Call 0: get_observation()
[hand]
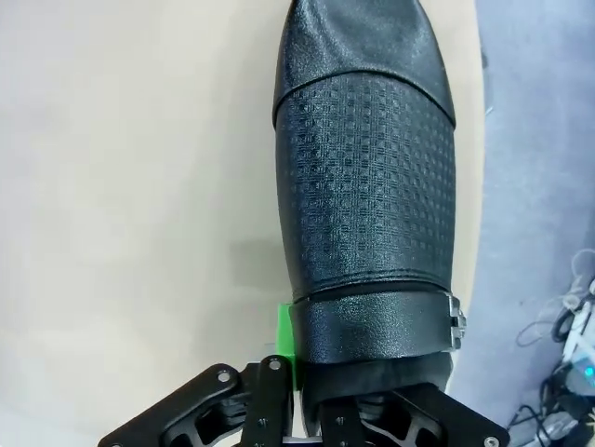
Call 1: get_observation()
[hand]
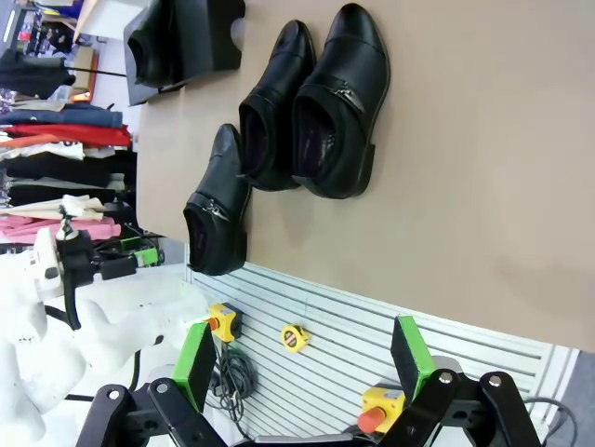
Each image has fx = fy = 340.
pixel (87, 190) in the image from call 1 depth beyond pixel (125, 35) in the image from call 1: 31.0 inches.
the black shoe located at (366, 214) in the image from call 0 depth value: 4.0 inches.
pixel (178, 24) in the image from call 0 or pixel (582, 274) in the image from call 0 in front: Pixel (178, 24) in the image from call 0.
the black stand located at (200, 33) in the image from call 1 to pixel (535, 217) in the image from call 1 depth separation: 10.1 inches.
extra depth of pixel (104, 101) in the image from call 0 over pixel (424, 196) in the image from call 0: 1.7 inches.
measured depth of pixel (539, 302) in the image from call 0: 54.6 inches.
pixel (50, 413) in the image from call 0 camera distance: 9.4 inches.
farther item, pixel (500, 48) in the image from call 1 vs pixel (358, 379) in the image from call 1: Pixel (358, 379) in the image from call 1.
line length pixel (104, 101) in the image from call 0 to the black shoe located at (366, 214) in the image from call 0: 5.6 inches.
